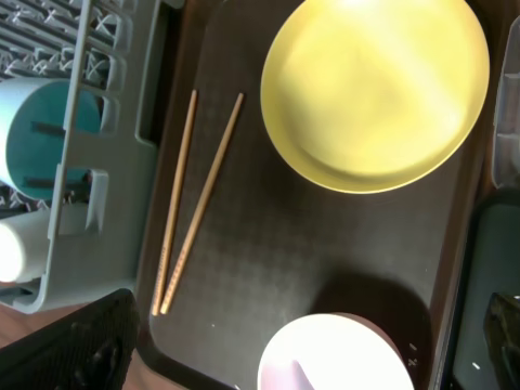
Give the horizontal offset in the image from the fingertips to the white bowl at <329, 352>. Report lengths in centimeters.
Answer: 1.9 cm to the right, approximately.
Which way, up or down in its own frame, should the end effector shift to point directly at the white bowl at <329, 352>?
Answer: For pointing at the white bowl at <329, 352>, the required vertical shift in the gripper's own frame is down.
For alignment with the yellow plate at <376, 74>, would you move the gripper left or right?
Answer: I'm going with right.
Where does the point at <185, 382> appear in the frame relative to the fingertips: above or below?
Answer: In the frame, the point at <185, 382> is below the fingertips.
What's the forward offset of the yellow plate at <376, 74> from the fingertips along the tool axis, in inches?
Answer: The yellow plate at <376, 74> is 9.6 in ahead.
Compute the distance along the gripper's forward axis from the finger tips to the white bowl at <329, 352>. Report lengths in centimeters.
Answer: Still 14.3 cm.
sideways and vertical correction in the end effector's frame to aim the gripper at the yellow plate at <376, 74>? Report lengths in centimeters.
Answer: It's 5.8 cm to the right and 3.9 cm up in the gripper's frame.
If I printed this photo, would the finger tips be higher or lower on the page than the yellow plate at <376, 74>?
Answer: In the photo, the finger tips appear lower than the yellow plate at <376, 74>.
